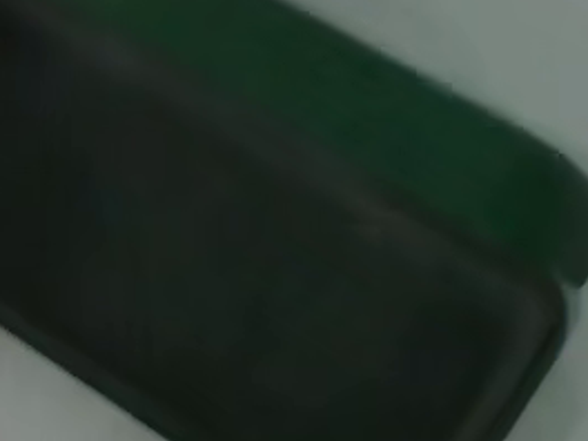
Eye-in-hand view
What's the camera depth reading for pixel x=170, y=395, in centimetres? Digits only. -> 28.3
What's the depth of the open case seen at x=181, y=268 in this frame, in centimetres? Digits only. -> 29.3
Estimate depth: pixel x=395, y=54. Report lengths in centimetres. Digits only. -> 30.7
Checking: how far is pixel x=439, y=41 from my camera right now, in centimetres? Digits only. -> 30.7
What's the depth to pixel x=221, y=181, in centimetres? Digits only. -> 29.8
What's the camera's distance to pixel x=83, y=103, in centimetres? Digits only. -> 31.3
